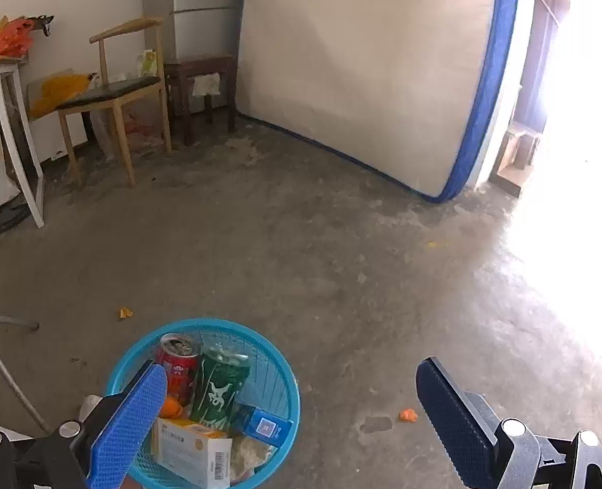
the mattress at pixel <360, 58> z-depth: 1.09 m.
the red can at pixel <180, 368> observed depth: 0.35 m.
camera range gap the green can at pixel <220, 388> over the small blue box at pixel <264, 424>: 0.07 m.
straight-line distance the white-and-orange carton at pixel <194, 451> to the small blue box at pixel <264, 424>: 0.10 m.
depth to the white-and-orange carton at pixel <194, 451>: 0.28 m.
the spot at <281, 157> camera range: 1.36 m.
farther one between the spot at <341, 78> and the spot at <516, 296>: The spot at <341, 78>.
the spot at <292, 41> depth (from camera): 1.29 m.
